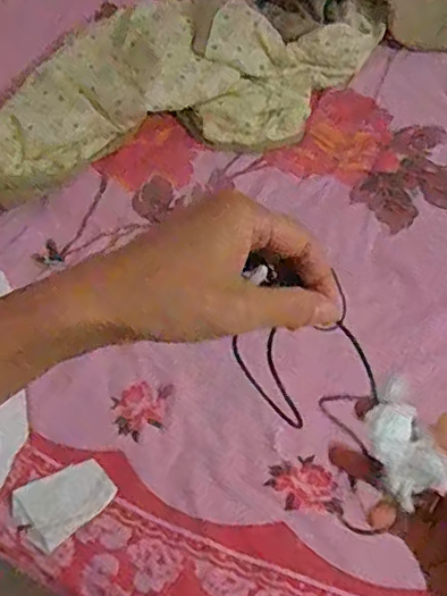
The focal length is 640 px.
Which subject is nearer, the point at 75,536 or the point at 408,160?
the point at 75,536

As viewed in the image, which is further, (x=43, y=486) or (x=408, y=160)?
(x=408, y=160)

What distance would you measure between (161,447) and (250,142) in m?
0.65

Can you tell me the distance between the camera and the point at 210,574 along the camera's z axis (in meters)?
0.93

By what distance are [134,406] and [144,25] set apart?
799 millimetres

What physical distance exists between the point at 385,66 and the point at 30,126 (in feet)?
2.58

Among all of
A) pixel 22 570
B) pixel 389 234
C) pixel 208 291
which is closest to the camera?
pixel 208 291

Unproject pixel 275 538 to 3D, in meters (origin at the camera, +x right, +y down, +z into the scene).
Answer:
(0.075, 0.350, 0.950)

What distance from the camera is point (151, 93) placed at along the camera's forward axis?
1288 mm

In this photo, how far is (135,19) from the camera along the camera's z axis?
1.33 metres

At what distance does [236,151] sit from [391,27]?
48.8 cm

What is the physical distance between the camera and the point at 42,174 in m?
1.27

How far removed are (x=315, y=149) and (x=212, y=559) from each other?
2.644 feet

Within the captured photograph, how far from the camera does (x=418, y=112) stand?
53.78 inches

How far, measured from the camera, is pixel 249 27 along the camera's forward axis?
1.31m

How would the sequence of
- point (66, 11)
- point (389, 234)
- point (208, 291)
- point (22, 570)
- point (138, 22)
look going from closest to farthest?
1. point (208, 291)
2. point (22, 570)
3. point (389, 234)
4. point (138, 22)
5. point (66, 11)

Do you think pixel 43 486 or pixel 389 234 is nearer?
pixel 43 486

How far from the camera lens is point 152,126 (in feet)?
4.28

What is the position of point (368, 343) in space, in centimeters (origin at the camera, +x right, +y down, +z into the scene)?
(25.2, 7.8, 111.9)

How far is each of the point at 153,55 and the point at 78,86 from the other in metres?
0.17

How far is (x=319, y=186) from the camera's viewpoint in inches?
50.06

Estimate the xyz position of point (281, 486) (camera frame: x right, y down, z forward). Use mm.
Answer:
(88, 284, 982)

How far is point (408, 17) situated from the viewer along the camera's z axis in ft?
4.71
